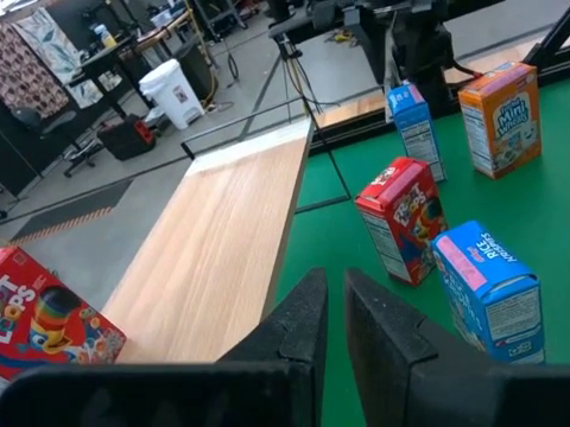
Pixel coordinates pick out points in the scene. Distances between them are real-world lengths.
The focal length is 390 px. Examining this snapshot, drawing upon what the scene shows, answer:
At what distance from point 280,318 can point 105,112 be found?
17.975 ft

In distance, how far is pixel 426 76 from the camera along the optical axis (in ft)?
2.008

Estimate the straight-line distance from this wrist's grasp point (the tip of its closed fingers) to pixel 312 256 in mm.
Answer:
430

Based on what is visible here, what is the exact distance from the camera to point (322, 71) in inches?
143.91

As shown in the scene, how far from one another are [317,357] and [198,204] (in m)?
0.422

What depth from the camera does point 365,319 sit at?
78 mm

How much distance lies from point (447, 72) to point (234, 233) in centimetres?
56.0

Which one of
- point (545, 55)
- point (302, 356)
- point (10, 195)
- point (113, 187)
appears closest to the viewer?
point (302, 356)

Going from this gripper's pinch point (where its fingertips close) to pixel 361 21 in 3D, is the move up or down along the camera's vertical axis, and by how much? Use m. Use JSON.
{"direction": "up", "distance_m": 0.241}

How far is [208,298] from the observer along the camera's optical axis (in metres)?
0.333

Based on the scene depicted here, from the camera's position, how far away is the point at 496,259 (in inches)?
10.16

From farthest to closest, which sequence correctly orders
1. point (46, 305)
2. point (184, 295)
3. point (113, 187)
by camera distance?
point (113, 187) > point (184, 295) > point (46, 305)

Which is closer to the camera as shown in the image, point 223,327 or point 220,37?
point 223,327

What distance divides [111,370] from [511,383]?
0.121 feet

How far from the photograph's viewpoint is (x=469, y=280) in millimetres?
257

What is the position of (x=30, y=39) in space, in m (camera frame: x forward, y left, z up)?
(4.599, 2.979, 2.036)

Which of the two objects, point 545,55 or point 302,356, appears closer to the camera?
point 302,356

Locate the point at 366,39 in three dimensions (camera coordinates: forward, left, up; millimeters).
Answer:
(448, -96, 204)

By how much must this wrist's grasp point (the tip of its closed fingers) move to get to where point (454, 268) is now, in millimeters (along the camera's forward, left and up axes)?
(167, -109, -20)

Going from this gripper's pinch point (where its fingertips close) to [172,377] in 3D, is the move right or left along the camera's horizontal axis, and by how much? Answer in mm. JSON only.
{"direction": "left", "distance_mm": 25}

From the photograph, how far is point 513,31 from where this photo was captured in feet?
8.690

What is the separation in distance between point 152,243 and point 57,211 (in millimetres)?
4062

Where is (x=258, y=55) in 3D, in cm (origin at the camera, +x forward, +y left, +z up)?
(486.0, 33.3, 199.2)

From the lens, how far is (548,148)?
485 mm

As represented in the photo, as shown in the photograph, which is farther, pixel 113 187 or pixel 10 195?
pixel 10 195

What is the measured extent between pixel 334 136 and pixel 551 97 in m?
0.355

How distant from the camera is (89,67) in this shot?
3608 millimetres
